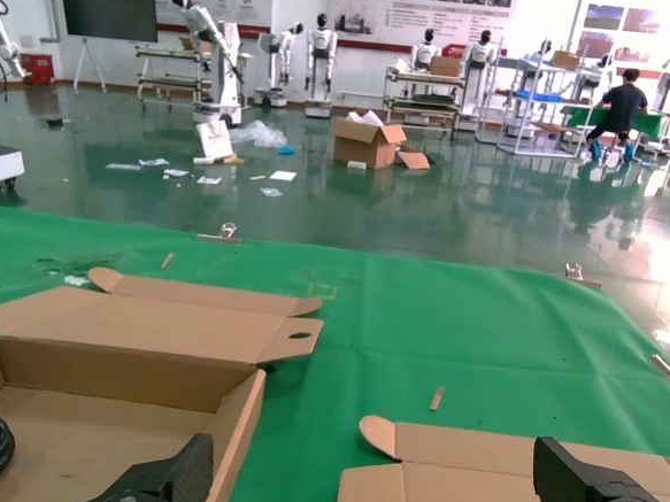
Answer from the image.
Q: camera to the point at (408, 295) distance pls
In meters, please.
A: 0.63
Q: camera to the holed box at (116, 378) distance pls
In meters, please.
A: 0.40
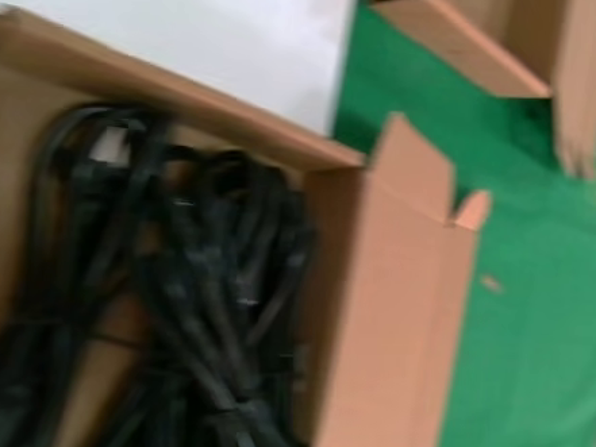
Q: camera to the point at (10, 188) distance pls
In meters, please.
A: 0.24
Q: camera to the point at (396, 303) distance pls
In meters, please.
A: 0.40
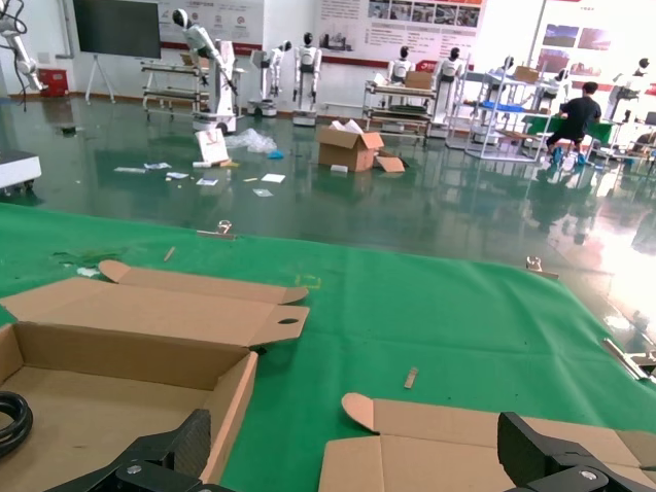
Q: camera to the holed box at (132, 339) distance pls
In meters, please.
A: 0.39
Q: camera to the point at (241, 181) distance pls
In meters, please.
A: 3.73
